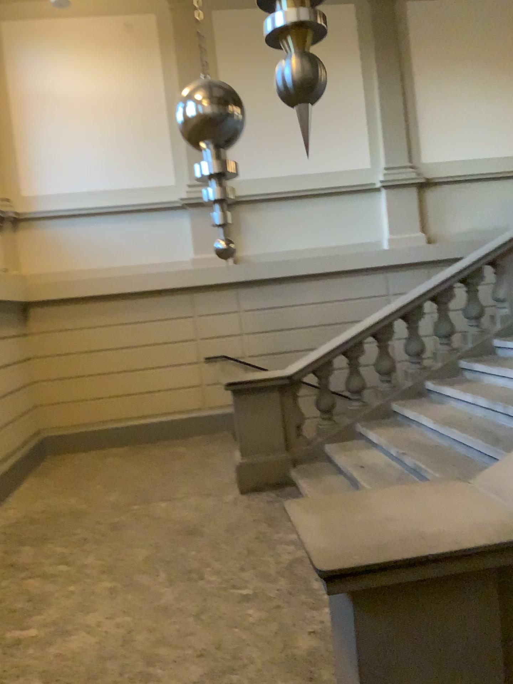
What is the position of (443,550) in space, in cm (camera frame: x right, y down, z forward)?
(47, 53, 141)

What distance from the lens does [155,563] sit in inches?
144

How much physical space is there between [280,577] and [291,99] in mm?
2658

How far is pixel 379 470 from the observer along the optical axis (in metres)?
4.13

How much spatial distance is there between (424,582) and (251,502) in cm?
323

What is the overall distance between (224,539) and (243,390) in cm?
138

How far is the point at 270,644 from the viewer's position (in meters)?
2.66

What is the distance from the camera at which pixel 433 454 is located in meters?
3.90

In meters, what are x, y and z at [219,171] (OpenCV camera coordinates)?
(-0.30, -1.36, 4.73)

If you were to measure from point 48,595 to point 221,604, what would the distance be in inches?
42.9

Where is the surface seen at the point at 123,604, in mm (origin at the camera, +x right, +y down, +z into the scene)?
(-740, 1505, 3188)

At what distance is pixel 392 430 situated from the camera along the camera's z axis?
15.9 ft

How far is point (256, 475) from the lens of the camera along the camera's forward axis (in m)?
4.83

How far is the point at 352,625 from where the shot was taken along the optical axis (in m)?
1.48

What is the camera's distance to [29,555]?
3.98 metres

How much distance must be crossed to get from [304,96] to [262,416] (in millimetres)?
3620

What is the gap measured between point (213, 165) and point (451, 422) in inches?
109

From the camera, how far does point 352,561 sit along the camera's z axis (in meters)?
1.37
